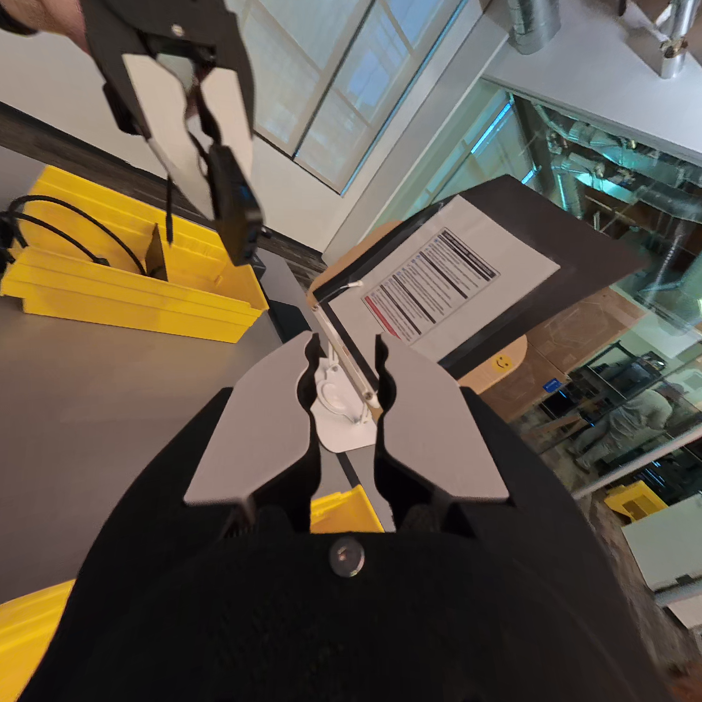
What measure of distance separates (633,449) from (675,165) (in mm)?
3202

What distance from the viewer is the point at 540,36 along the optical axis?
2.41 metres

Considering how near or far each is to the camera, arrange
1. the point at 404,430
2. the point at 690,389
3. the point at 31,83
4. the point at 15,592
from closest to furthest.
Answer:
the point at 404,430
the point at 15,592
the point at 31,83
the point at 690,389

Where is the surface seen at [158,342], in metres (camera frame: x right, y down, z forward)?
(-0.288, -0.013, 0.441)

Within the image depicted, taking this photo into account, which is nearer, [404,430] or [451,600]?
[451,600]

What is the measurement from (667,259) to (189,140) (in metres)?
6.09

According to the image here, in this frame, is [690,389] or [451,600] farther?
[690,389]

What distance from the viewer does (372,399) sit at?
0.42 metres

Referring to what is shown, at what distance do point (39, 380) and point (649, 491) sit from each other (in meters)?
5.58

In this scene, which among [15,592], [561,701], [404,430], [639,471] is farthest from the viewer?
[639,471]

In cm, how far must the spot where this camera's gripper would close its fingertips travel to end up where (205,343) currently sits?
43.2

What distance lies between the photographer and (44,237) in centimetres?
43.4

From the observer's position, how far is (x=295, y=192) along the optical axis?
122.94 inches

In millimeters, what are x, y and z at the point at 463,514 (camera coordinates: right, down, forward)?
(23, 33, 60)

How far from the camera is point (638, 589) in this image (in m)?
2.63

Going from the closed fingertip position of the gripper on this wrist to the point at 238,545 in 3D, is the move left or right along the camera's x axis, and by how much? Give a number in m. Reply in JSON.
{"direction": "left", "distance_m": 0.018}

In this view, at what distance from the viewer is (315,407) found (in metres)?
0.55

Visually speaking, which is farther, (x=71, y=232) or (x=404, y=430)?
(x=71, y=232)

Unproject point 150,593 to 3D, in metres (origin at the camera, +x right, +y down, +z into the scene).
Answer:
(-0.031, 0.038, 0.046)

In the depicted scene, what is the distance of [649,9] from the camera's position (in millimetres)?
2067

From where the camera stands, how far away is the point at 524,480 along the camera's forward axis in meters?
0.07

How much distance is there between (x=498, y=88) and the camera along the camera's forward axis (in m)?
2.90

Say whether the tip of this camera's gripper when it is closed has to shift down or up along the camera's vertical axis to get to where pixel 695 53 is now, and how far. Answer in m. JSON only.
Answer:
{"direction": "up", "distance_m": 1.919}

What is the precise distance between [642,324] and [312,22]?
615.4 cm

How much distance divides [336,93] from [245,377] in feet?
11.57

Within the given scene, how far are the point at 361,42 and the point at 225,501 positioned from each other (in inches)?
143.11

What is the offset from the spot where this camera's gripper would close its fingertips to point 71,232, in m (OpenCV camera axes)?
(-0.437, -0.179, 0.317)
